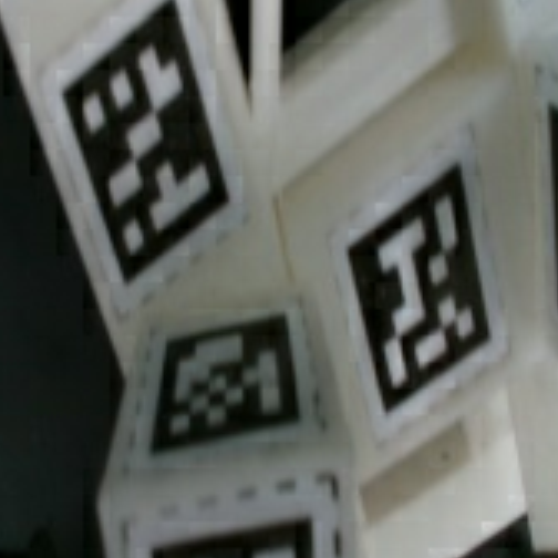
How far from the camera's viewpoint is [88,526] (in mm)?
200

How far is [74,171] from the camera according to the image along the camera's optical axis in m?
0.084

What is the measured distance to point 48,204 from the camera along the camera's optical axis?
17.7 cm

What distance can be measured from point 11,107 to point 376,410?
138 mm

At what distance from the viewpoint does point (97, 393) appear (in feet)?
0.626

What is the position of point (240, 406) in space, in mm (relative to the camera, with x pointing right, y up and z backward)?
(-5, -10, -71)

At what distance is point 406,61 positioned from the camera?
9.4 cm

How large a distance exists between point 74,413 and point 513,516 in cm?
16.2

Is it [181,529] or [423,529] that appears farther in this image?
[423,529]

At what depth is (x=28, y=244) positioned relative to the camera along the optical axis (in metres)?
0.180

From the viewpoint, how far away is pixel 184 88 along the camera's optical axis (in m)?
0.083

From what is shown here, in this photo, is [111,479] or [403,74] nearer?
[111,479]

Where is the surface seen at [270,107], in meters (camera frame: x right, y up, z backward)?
(-0.002, 0.017, -0.094)

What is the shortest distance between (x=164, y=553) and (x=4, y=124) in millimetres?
143

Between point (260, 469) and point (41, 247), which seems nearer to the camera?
point (260, 469)

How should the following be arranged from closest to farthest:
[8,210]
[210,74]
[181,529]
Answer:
1. [181,529]
2. [210,74]
3. [8,210]

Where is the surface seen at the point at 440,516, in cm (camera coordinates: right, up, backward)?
(5.8, -4.8, -19.1)

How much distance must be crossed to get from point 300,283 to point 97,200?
3.5 centimetres

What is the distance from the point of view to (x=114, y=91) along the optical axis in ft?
0.270

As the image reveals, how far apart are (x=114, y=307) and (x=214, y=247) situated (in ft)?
0.060

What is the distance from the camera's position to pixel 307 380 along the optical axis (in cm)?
7.4

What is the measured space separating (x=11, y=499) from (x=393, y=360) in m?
0.163

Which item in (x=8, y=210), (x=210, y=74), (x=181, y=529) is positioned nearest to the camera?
(x=181, y=529)
